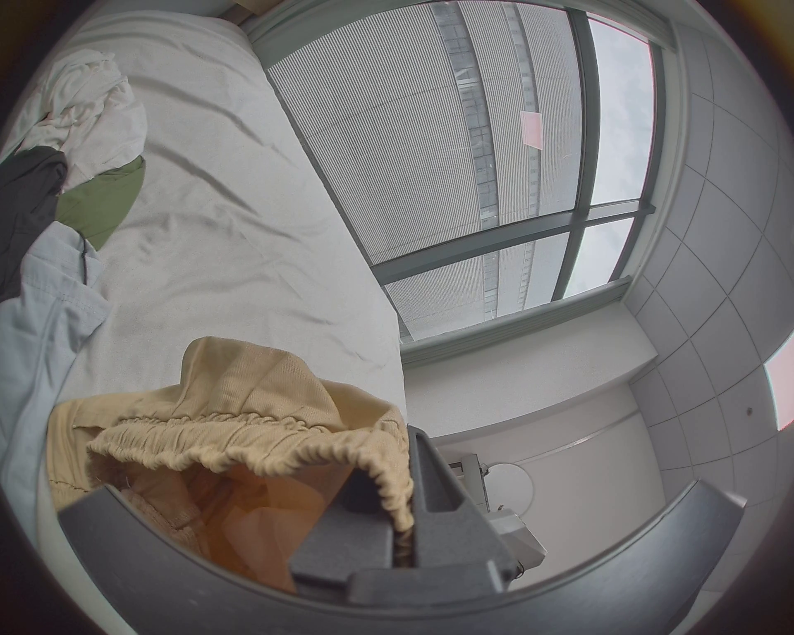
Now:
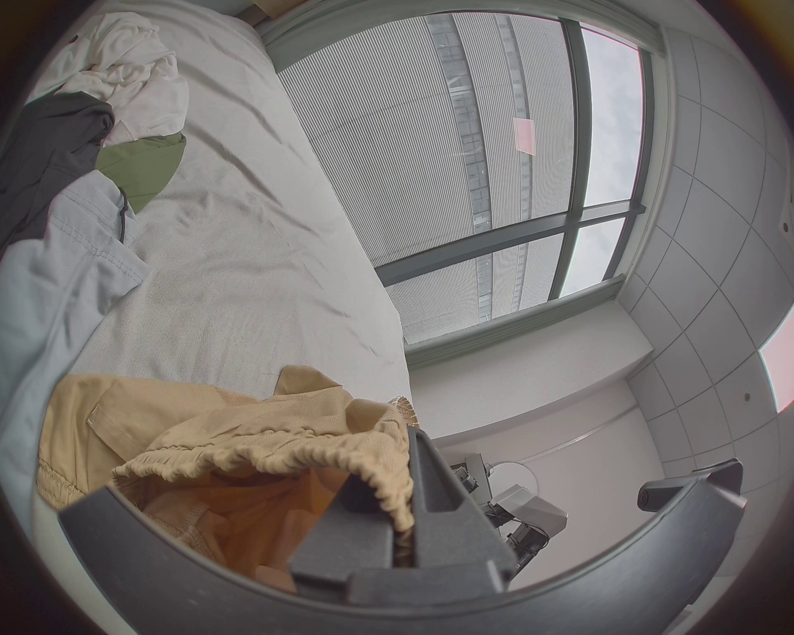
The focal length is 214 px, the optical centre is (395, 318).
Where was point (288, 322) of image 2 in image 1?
[258, 338]
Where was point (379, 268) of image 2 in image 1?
[377, 266]
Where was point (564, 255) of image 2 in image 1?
[570, 255]
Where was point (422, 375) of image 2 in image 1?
[420, 374]
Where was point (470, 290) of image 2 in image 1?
[474, 287]
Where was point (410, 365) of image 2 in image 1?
[407, 365]
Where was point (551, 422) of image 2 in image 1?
[551, 425]
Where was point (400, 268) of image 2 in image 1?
[402, 265]
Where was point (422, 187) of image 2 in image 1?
[420, 183]
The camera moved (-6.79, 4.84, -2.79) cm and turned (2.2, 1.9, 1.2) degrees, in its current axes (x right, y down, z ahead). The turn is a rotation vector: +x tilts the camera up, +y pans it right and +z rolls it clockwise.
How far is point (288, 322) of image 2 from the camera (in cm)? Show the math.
Same point in image 1: (258, 338)
Lens distortion: too large to triangulate
Depth by eye ≈ 37.9 cm
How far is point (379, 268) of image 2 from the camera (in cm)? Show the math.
Same point in image 1: (377, 266)
Lens distortion: small
Corrected for the turn = (377, 266) rotated by (-2.2, -1.9, -1.2) degrees = (369, 275)
Parallax in x = 369 - 379 = -10 px
Pixels from centre = 369 - 395 = -26 px
Depth = (focal length * move right - pixels from centre * move ahead) / parallax = (214 * (-6.79) - (-26) * (-2.79)) / (-10) = (-1453.06 - 72.54) / (-10) = -1525.6 / (-10) = 152.6 cm
